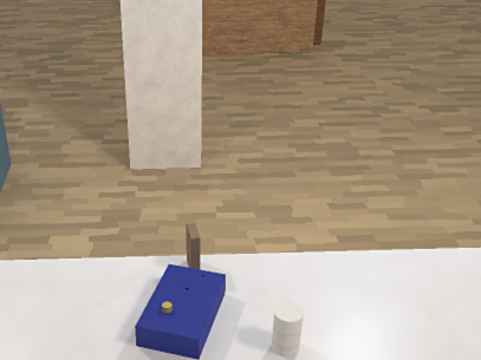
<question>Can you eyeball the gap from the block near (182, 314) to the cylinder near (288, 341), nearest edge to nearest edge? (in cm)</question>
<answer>8 centimetres.</answer>
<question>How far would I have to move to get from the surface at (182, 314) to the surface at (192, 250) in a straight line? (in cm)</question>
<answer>13 centimetres.</answer>
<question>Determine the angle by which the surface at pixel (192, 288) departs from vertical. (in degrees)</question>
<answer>89 degrees.</answer>
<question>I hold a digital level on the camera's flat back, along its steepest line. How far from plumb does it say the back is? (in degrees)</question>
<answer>30 degrees.</answer>
